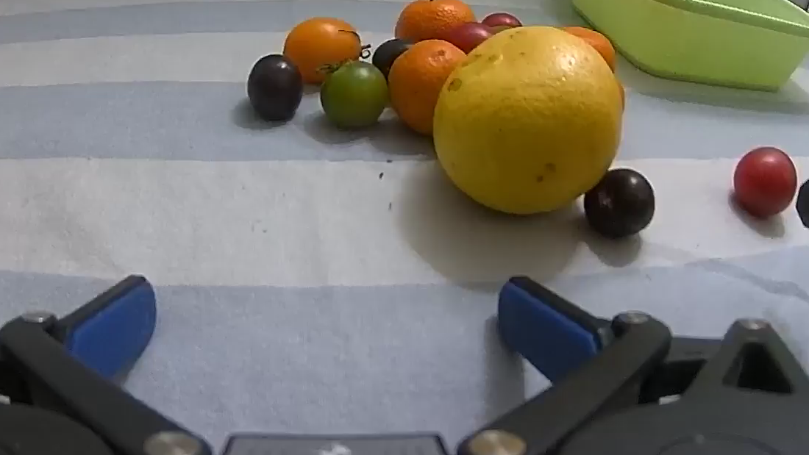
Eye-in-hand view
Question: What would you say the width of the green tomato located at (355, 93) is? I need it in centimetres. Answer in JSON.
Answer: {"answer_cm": 2.7}

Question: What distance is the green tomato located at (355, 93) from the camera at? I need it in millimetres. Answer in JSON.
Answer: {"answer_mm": 220}

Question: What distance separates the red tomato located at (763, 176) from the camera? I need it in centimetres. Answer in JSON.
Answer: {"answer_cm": 17.7}

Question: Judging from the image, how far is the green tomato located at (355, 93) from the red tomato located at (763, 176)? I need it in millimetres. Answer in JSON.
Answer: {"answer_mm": 179}

